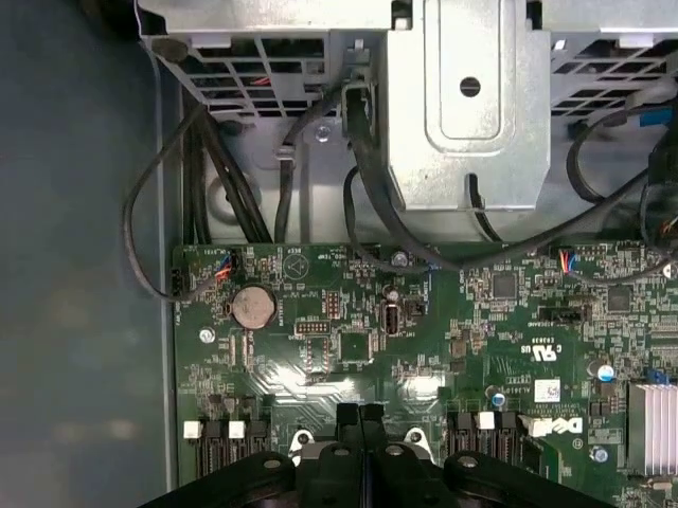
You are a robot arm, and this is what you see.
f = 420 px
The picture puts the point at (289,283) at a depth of 8 inches.
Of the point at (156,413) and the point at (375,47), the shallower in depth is the point at (375,47).
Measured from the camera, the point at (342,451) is 4 inches away.
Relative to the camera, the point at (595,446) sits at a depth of 8 inches.
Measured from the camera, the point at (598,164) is 9 inches away.
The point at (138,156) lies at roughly 7 inches from the camera.
